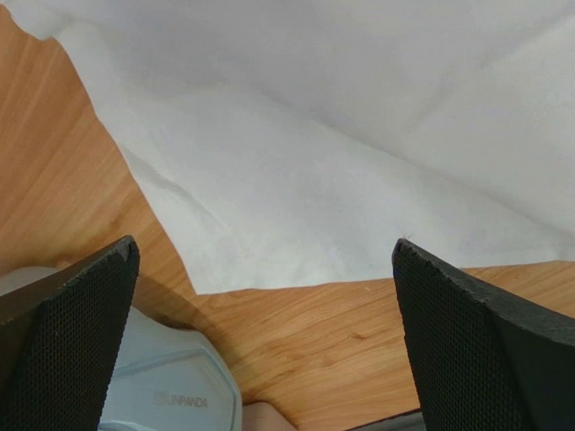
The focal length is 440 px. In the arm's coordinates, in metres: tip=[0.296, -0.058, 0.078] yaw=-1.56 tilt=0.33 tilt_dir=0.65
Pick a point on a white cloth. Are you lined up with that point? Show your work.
White cloth: at (357, 96)
Spot straight below the gripper: (296, 149)
Offset right in the picture ≈ 0.025 m
Offset up in the picture ≈ 0.029 m
Picture right, in the arm's axes = (cos(yaw), sin(yaw)) = (cos(-1.56), sin(-1.56)) = (0.011, -1.000)
Picture up, in the arm's axes = (-sin(yaw), cos(yaw)) = (1.000, 0.011)
Move = offset right * picture right + offset up * picture up = 0.025 * (0.011, -1.000) + 0.029 * (1.000, 0.011) = (0.029, -0.025) m
Target = tip + move = (0.296, -0.058) + (0.029, -0.025) = (0.325, -0.083) m
Length of the move = sqrt(0.029^2 + (-0.025)^2) = 0.038 m
Lined up (within 0.02 m)? 0.038 >= 0.02, so no
